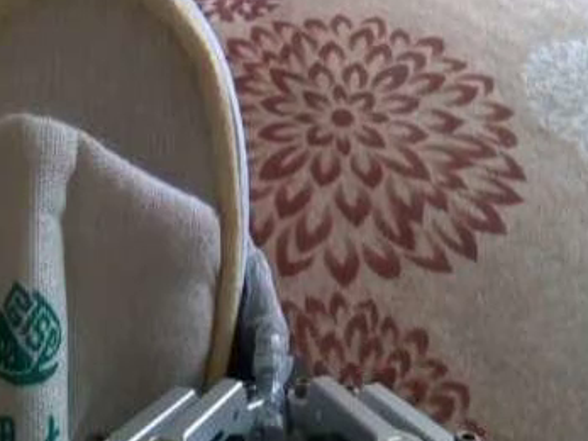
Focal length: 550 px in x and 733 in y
Q1. Distance of the surface at (78, 36) from the lens?
A: 8.0 centimetres
B: 14.4 centimetres
A1. B

Q2. Depth of the surface at (387, 39) from the viewer?
A: 109.4 centimetres
B: 221.0 centimetres
A2. A

Q3. Which object, the surface at (387, 80) or the surface at (558, 229), has more distance to the camera?
A: the surface at (387, 80)
B: the surface at (558, 229)
A3. A

Q4. Could you check which is nearer to the camera, the surface at (275, 77) or the surface at (526, 228)?
A: the surface at (275, 77)
B: the surface at (526, 228)
A4. B

Q5. camera to the surface at (482, 262) distance pls
A: 147.5 centimetres
B: 75.7 centimetres
A5. B

